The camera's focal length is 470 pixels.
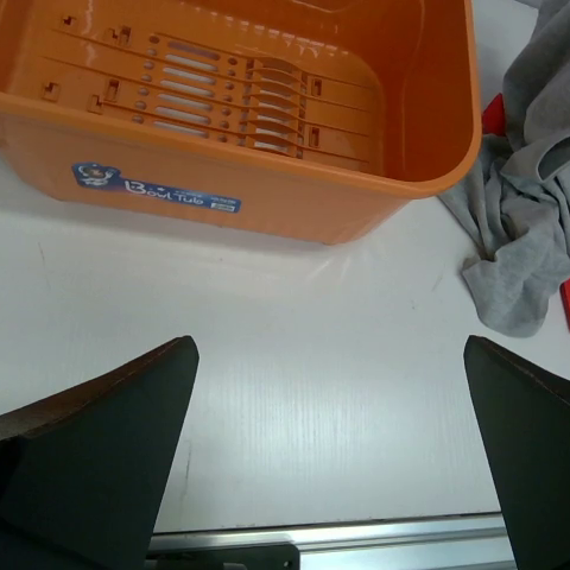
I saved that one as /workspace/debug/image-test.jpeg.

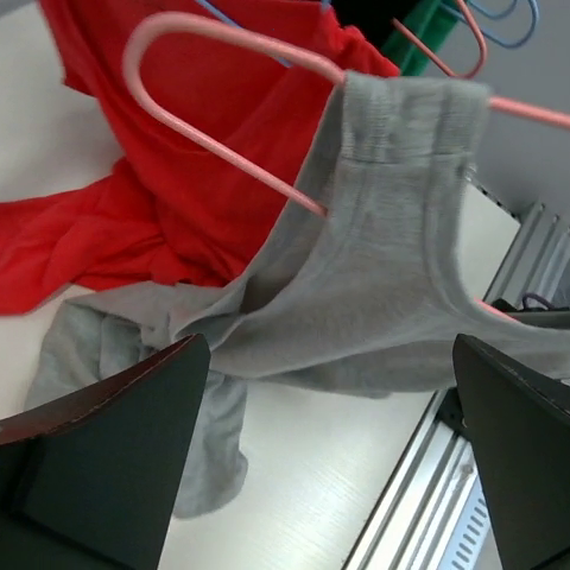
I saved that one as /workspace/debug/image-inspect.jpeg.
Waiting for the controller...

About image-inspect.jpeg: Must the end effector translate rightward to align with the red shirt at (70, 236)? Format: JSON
{"result": false}
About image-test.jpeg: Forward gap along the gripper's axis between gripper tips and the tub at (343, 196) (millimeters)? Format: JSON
{"result_mm": 184}
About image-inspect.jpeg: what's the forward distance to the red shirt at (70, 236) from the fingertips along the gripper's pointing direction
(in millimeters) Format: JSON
{"result_mm": 257}
